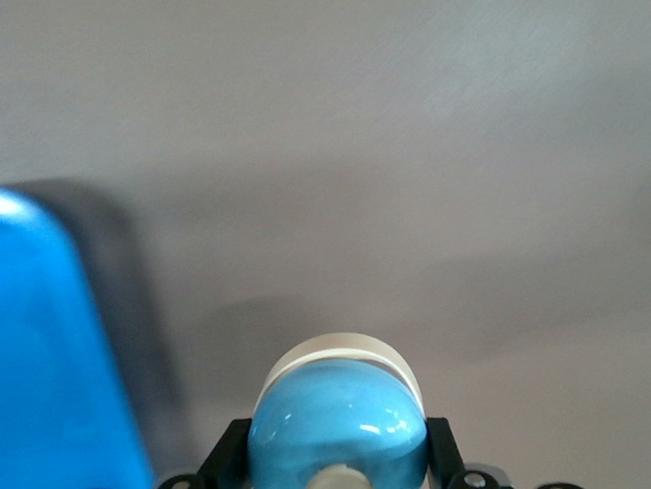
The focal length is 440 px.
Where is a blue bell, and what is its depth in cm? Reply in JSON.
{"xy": [337, 451], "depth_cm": 12.3}
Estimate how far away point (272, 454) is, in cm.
12.6
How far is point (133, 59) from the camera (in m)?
0.21
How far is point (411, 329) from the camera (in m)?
0.26
